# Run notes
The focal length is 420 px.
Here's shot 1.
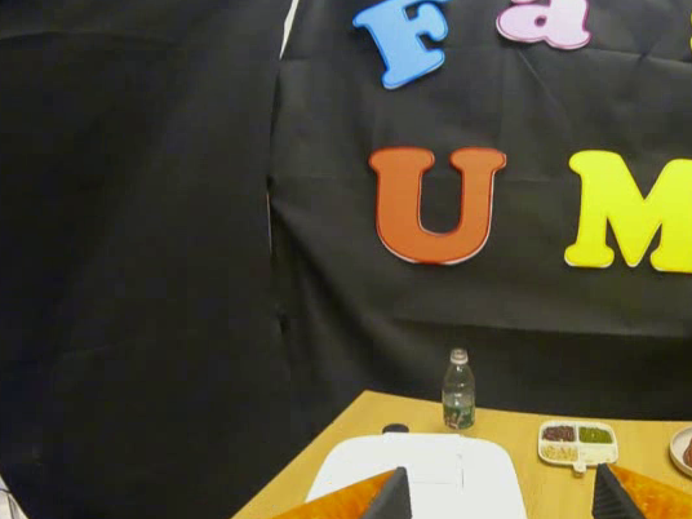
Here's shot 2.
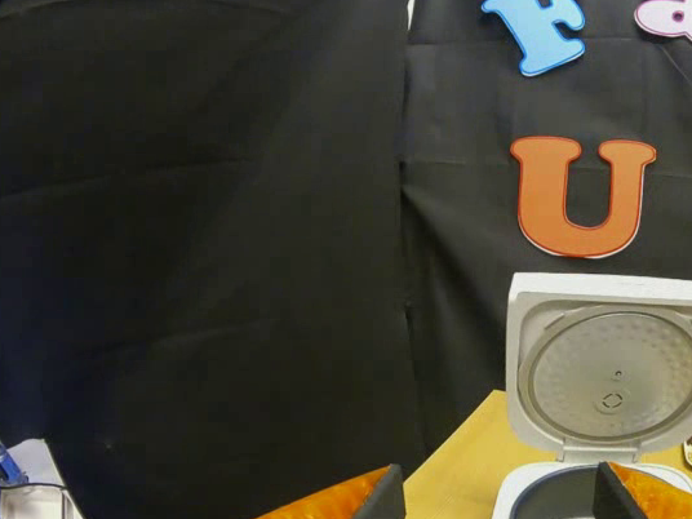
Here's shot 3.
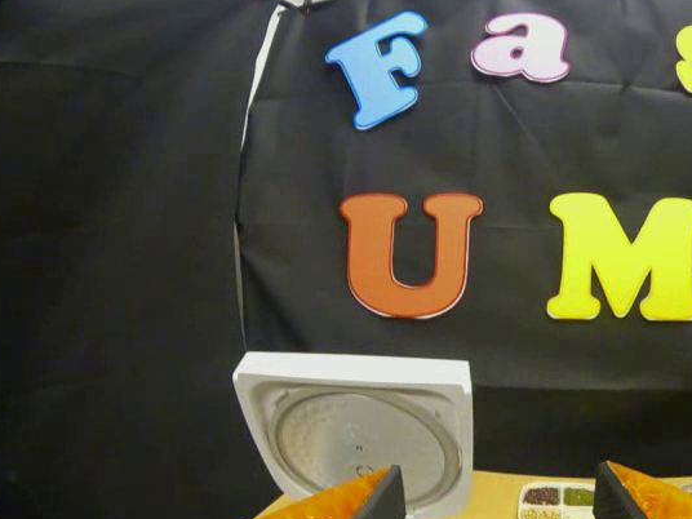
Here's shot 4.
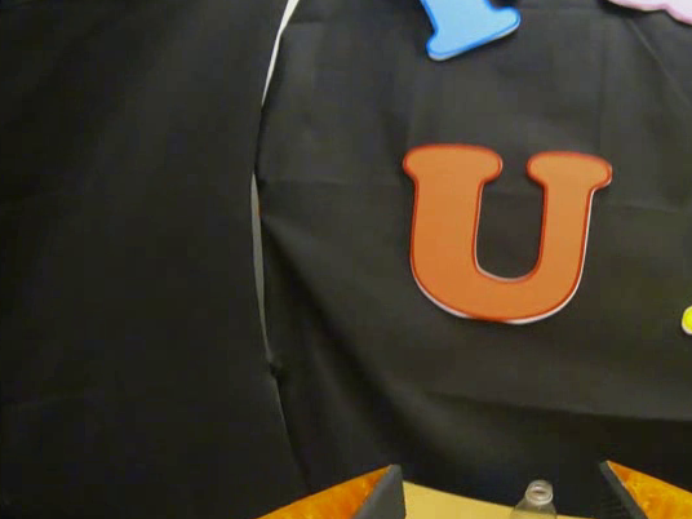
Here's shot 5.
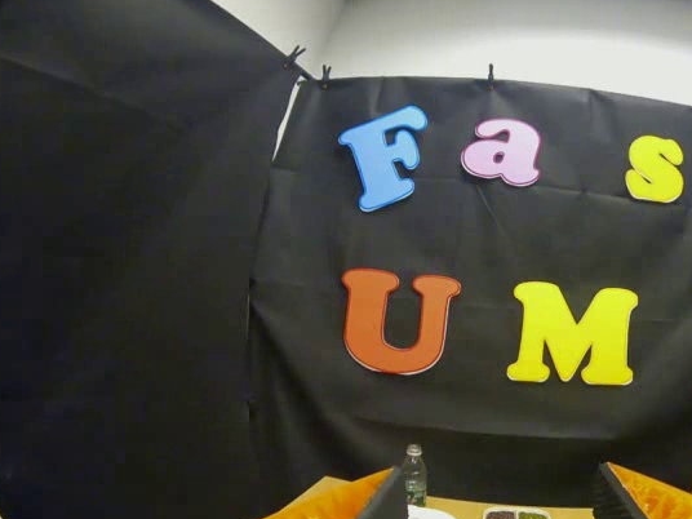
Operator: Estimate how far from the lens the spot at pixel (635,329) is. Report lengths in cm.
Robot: 80.8
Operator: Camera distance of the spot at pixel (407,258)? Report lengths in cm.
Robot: 109.3
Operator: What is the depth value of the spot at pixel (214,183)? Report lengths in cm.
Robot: 106.2
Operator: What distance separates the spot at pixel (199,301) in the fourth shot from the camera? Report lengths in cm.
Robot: 66.8
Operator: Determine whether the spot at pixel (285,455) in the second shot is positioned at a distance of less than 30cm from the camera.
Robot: No.
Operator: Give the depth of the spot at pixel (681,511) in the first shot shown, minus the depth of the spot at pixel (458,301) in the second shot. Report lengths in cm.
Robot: -86.7
